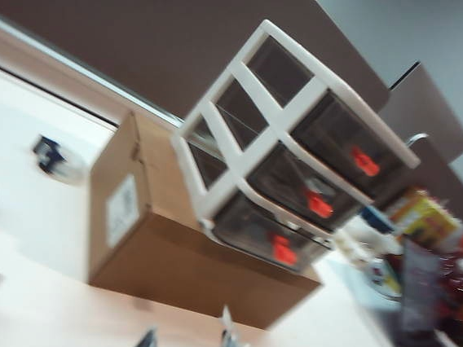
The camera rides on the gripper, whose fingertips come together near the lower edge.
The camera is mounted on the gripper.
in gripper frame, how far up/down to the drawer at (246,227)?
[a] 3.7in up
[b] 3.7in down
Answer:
b
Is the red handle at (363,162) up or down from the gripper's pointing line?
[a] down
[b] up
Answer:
a
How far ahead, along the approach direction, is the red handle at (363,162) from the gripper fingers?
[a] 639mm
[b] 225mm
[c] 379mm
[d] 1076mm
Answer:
b
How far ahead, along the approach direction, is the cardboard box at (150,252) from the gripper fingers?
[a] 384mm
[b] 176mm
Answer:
b
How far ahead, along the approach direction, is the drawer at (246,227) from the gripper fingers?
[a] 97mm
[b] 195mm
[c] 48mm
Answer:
b
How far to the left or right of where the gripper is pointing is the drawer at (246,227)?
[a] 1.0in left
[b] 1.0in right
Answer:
b
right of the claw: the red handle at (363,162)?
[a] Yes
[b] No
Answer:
a
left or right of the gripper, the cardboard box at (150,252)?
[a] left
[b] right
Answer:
a
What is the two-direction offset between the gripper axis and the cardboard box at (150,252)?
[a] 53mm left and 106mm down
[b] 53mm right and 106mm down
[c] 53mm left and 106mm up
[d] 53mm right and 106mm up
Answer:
a
